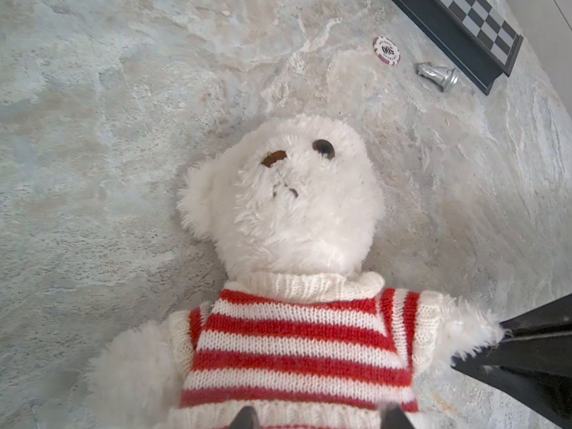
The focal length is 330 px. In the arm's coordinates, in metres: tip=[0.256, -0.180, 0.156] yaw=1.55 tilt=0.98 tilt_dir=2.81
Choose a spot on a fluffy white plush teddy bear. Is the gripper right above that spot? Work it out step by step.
Fluffy white plush teddy bear: pixel (310, 343)
Spot straight below the gripper: (220, 412)
Offset right in the picture ≈ 0.026 m
Offset up in the picture ≈ 0.031 m
Picture right, in the arm's axes = (cos(yaw), sin(yaw)) = (cos(1.55), sin(1.55)) = (0.021, 1.000)
Picture up, in the arm's axes = (-sin(yaw), cos(yaw)) = (-1.000, 0.021)
Move = offset right · picture right + offset up · picture up = 0.026 · (0.021, 1.000) + 0.031 · (-1.000, 0.021) = (-0.030, 0.027) m
Target = tip + move = (0.256, -0.180) + (-0.030, 0.027) = (0.226, -0.153) m
Distance to move = √((-0.030)² + 0.027²) = 0.040 m
Lined up (within 0.02 m)? 0.040 ≥ 0.02, so no
